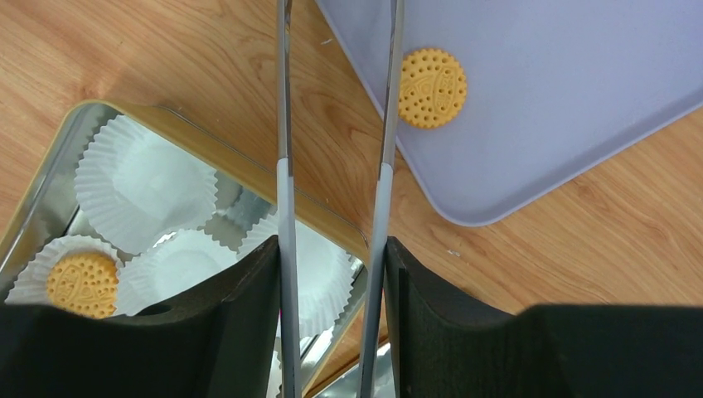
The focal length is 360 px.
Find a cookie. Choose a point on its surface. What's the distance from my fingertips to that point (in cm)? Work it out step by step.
Where the fingertips would meet: pixel (333, 243), depth ≈ 14.9 cm
Cookie: pixel (433, 78), depth ≈ 21.8 cm
Ahead = object depth − fingertip depth = 21.8 − 14.9 = 6.9 cm
Right of the fingertips ≈ 5.8 cm
Down from the fingertips ≈ -9.2 cm
Straight-line distance = √(ahead² + right² + down²) = √(6.9² + 5.8² + (-9.2)²) = 12.9 cm
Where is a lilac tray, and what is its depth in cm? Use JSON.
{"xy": [584, 68], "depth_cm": 22.7}
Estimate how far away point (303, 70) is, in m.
0.227
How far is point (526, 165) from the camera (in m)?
0.238
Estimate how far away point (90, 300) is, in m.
0.233
